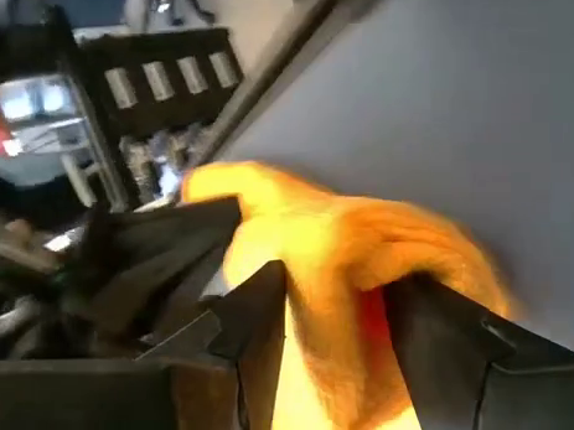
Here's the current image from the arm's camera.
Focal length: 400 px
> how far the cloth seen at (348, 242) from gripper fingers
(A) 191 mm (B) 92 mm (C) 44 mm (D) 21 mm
(D) 21 mm
